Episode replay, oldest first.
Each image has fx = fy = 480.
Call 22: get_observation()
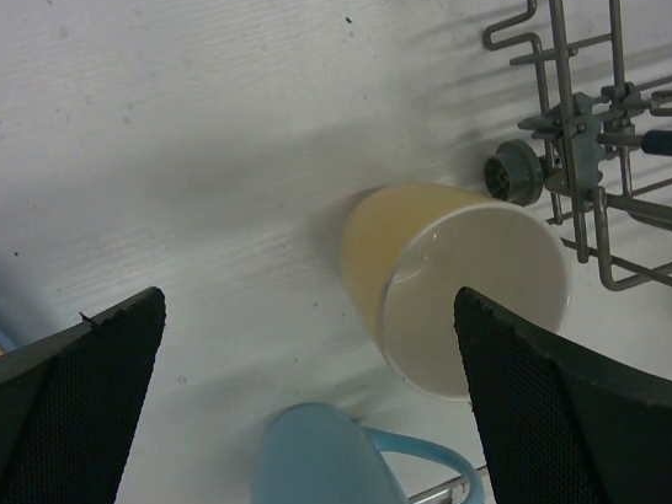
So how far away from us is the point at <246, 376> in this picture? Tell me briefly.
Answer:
Roughly 0.280 m.
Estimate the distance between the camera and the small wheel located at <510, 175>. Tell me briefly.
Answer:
Roughly 0.243 m.
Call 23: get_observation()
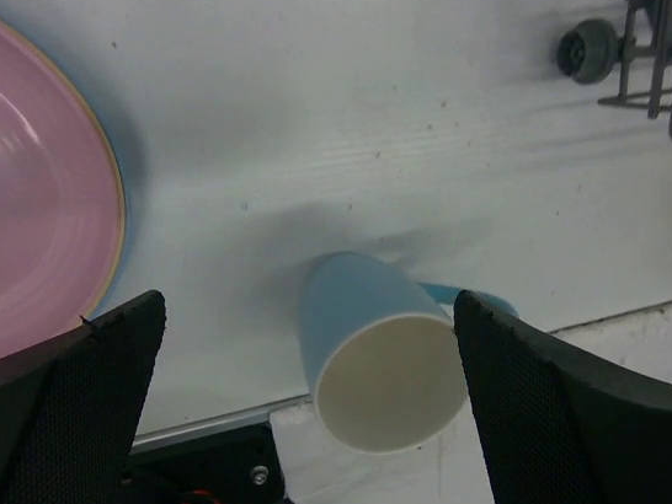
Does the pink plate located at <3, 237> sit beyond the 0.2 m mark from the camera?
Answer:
yes
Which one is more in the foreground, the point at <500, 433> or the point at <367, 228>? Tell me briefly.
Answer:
The point at <500, 433> sits closer.
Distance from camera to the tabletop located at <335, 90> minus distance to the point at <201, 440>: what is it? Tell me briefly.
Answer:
Roughly -0.063 m.
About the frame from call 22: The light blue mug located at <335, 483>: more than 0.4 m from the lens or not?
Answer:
no
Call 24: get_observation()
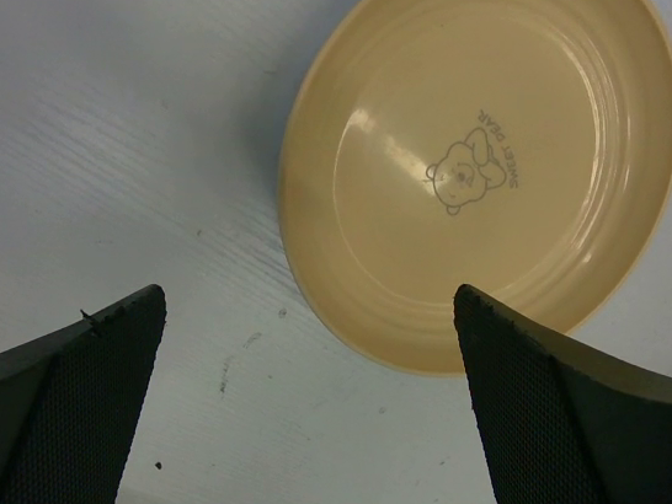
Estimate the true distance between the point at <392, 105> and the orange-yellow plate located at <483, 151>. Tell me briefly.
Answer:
0.053 m or so.
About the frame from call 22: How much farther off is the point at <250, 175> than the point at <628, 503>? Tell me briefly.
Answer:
The point at <250, 175> sits 0.178 m further back.
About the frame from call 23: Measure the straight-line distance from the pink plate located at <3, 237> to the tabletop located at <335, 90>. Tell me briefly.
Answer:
About 0.203 m, straight-line.
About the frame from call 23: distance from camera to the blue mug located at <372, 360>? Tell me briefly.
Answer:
Around 0.267 m.
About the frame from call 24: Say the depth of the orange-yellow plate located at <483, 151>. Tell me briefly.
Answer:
Its depth is about 0.231 m.
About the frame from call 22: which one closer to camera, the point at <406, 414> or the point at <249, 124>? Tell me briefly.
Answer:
The point at <249, 124> is closest.
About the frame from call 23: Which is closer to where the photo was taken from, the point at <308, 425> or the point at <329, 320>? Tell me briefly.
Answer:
Looks like the point at <329, 320>.
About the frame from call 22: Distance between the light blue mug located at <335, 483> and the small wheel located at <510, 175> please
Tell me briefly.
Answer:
Close to 0.172 m.
